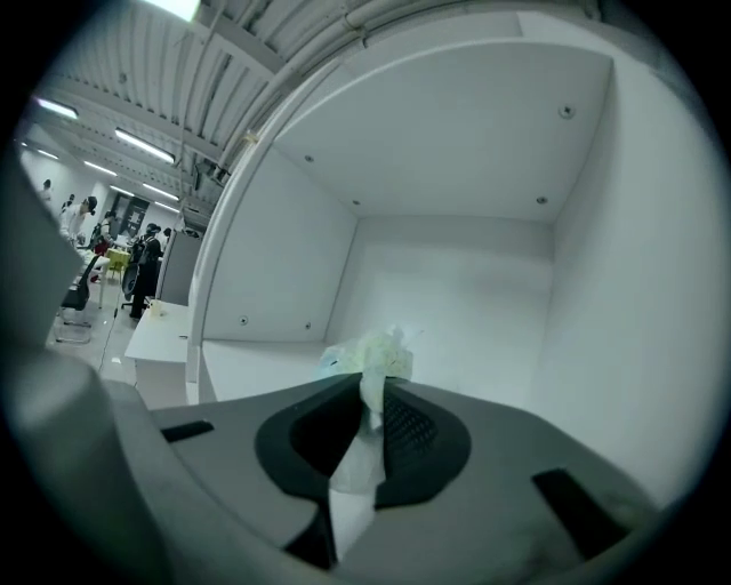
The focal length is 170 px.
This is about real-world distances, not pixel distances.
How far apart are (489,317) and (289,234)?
13.52 inches

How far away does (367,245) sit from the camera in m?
0.370

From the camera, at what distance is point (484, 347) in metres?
0.217

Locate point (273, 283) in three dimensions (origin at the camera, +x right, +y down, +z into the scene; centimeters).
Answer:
(-15.5, -1.2, 26.6)

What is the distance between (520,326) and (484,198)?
0.636 ft

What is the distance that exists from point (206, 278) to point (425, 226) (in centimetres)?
36.2

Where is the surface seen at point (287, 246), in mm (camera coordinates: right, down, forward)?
(-135, -76, 272)

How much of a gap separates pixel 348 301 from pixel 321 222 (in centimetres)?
17.1

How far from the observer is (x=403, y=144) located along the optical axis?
170 millimetres

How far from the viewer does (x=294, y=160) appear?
0.770 ft

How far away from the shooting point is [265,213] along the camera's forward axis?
9.00 inches

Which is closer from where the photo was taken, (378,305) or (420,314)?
(420,314)

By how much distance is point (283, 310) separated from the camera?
0.289 m

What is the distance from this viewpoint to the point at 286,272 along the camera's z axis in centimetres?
28.1

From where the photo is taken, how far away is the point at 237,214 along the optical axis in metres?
0.196

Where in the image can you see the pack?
(368, 357)

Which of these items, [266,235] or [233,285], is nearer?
[233,285]
